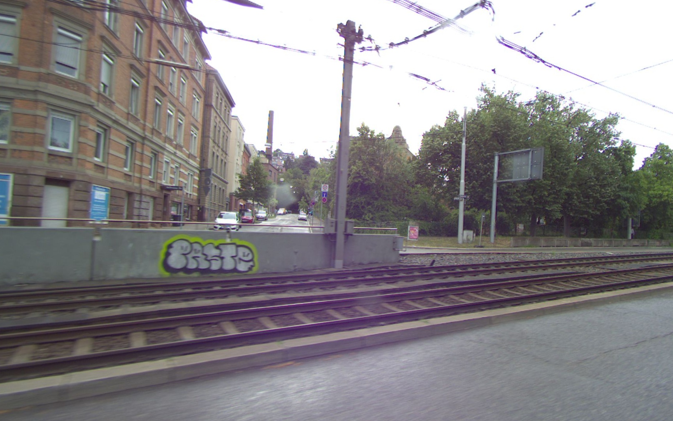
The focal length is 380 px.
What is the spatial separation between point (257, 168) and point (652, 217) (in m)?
58.5

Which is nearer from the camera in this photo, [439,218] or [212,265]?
[212,265]

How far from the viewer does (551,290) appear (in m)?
8.81

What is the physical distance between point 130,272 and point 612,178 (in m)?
45.2

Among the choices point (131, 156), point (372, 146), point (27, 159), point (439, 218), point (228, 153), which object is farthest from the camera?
point (228, 153)

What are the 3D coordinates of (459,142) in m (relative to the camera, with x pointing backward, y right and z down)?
(-32.16, 10.33, -5.45)

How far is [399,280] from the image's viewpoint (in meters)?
9.51

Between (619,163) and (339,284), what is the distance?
43.9 m

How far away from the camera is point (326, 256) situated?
13.0 meters

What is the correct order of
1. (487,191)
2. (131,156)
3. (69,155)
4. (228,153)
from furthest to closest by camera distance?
1. (228,153)
2. (487,191)
3. (131,156)
4. (69,155)

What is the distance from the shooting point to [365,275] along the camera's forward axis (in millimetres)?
9934

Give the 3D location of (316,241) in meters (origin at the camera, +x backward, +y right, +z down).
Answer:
(-12.91, -0.66, 1.00)

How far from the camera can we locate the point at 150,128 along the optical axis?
86.2 feet

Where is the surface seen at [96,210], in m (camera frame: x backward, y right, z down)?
(-20.04, -12.50, 0.03)

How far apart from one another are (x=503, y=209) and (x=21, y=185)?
3388cm

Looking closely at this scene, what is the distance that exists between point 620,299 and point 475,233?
27.4m

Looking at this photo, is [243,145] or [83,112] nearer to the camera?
[83,112]

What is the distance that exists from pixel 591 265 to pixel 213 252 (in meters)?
14.0

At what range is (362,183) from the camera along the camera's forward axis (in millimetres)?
36850

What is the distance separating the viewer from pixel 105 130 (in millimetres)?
20894

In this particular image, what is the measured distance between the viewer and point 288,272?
1043 cm

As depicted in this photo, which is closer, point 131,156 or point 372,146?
point 131,156

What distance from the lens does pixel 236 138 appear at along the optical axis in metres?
60.5
